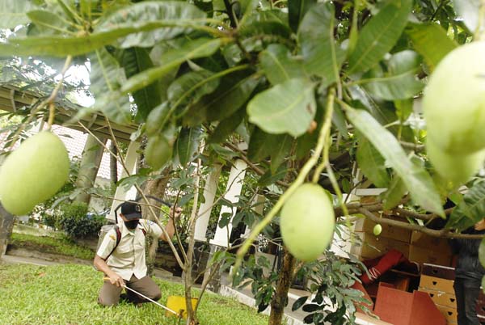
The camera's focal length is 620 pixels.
**Question:** Give the true size of the uniform sleeve at (107, 244) along its longest axis. Use feet.
**Answer:** Approx. 0.8ft.

**Question:** Does the yellow sprayer container at (179, 305) fit in 0.4ft of space side to side?
**Answer:** No.

**Question:** At what distance from the camera does the yellow sprayer container at (179, 305) appear? Use feet.
**Answer:** Approx. 15.7ft.

